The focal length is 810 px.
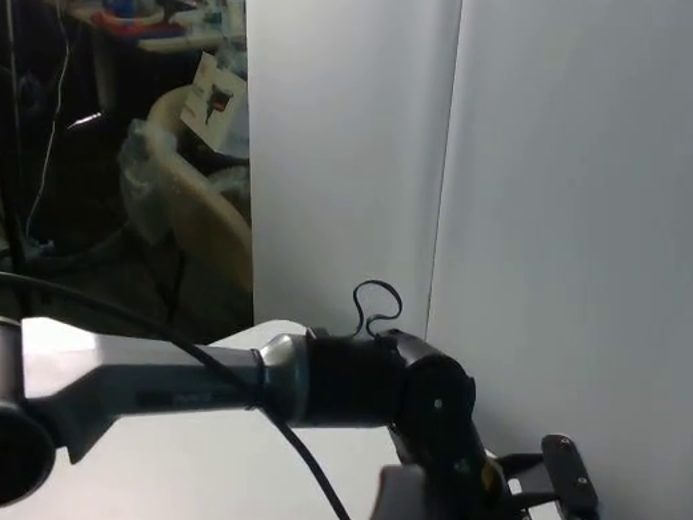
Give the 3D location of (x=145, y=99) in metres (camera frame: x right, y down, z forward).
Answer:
(-0.789, -0.630, 3.261)

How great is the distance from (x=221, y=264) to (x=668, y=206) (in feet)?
5.09

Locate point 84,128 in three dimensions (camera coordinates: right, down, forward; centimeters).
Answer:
(-109.6, -54.8, 346.9)

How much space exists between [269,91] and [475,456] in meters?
0.77

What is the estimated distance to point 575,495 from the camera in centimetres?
53.2

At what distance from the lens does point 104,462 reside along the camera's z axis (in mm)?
903

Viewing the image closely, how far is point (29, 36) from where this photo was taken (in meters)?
3.14

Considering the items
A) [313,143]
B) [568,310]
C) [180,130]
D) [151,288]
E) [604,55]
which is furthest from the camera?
[151,288]

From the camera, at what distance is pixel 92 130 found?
11.455ft

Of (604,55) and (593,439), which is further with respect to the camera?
(593,439)

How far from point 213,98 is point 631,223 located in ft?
5.23

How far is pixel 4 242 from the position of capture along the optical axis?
2737mm

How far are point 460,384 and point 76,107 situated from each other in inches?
127.53

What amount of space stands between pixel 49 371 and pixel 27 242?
9.156 feet

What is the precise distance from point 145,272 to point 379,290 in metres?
2.00

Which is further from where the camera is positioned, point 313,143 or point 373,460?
point 313,143

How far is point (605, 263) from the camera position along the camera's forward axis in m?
0.81

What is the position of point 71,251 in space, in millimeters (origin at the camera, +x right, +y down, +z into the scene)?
(-991, -30, 2956)

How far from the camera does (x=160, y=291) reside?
8.373ft

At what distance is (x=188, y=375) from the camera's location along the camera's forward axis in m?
0.41

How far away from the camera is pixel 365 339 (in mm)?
487

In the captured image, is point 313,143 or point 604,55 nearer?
point 604,55

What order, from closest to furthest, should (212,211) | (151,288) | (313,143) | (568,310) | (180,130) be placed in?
(568,310) < (313,143) < (212,211) < (180,130) < (151,288)
